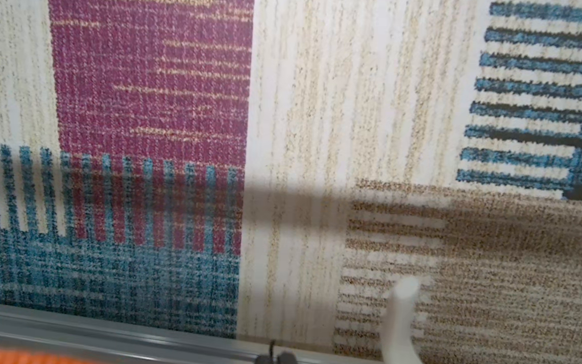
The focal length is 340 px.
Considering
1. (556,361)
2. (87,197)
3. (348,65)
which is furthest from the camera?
(556,361)

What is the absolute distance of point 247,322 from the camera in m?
0.269

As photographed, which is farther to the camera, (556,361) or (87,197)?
(556,361)

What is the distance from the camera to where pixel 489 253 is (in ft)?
0.823

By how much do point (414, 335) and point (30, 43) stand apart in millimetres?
333

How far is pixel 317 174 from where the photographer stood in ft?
0.782

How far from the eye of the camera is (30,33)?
218 mm

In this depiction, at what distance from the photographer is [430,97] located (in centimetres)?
22.7

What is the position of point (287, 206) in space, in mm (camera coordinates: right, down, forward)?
(-3, 16, 245)

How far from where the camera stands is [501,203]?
24.2 cm

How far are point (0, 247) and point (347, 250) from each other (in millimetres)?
265

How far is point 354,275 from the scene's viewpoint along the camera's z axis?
256 millimetres

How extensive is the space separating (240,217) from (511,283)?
0.660ft

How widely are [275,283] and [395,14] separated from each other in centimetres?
18.9

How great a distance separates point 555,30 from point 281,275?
0.229 metres

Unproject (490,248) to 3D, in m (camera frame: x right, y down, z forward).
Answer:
(0.140, 0.044, 0.250)

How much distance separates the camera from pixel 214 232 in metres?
0.250

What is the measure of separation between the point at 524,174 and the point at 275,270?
0.181m

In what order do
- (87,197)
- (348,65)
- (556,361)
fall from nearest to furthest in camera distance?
1. (348,65)
2. (87,197)
3. (556,361)

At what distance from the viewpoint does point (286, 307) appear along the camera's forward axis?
26.4 cm

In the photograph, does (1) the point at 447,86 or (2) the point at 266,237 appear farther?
(2) the point at 266,237

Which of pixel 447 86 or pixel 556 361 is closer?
pixel 447 86

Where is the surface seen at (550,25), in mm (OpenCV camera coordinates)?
(156, -88, 216)
